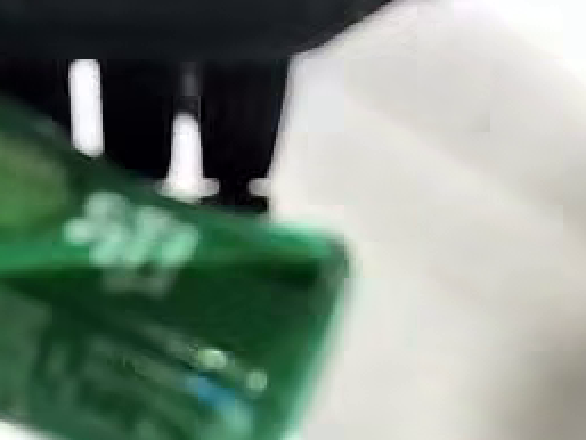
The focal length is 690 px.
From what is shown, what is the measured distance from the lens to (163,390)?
85 mm

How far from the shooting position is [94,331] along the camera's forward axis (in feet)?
0.274

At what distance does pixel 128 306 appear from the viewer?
0.084 m

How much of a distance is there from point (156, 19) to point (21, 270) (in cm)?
4.2

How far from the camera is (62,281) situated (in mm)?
83

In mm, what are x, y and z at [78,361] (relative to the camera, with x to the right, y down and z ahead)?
(-27, 18, 84)

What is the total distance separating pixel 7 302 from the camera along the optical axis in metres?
0.082

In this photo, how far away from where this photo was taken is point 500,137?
232 millimetres

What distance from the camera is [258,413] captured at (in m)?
0.089

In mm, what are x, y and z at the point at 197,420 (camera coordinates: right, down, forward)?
(-12, 25, 87)

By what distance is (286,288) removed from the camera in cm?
9.3

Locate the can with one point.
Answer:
[128, 320]

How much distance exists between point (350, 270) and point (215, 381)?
0.082 feet

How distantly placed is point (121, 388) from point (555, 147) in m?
0.184
